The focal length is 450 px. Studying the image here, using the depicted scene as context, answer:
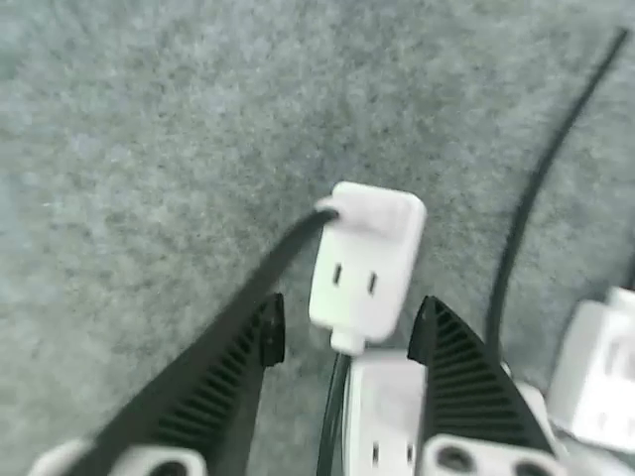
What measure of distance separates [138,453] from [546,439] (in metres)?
0.071

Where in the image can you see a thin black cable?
[541,179]

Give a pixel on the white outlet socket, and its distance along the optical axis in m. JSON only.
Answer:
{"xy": [362, 260], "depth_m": 0.138}

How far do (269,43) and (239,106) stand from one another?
0.026 meters

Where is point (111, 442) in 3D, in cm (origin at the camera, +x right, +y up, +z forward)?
(-3.4, -3.5, 7.5)

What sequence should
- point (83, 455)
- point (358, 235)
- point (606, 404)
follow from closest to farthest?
point (83, 455), point (358, 235), point (606, 404)

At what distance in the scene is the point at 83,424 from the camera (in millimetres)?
169

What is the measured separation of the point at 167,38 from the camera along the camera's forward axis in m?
0.163

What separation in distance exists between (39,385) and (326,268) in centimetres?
11.9

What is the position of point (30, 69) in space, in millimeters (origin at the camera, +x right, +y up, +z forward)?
(-101, 59, 161)

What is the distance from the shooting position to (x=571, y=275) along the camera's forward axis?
0.177 meters

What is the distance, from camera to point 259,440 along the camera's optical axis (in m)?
0.173

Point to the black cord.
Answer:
(297, 238)

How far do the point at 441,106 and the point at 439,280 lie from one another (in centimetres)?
6.6

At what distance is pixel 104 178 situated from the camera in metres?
0.165

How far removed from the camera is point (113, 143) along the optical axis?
164mm

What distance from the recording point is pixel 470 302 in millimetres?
175

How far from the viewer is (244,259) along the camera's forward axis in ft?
0.555

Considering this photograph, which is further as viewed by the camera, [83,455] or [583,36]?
[583,36]
